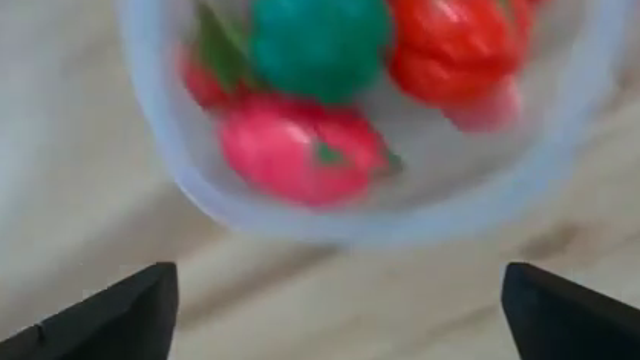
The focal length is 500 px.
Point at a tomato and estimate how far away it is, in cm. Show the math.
Position in the image: (305, 150)
Endpoints: (221, 133), (387, 171)
Size in pixels = √((387 − 221)² + (171 − 133)²) = 170 px
Physical size ≈ 6.6 cm
Depth = focal length × physical size ÷ size in pixels = 500 × 6.6 ÷ 170 = 19.4 cm
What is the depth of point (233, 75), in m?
0.19
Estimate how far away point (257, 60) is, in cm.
16.8
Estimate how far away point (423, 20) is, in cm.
16.4
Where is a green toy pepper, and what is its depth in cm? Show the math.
Position in the image: (322, 16)
Endpoints: (253, 16), (386, 51)
Size in pixels = √((386 − 253)² + (51 − 16)²) = 138 px
Physical size ≈ 4.5 cm
Depth = focal length × physical size ÷ size in pixels = 500 × 4.5 ÷ 138 = 16.3 cm
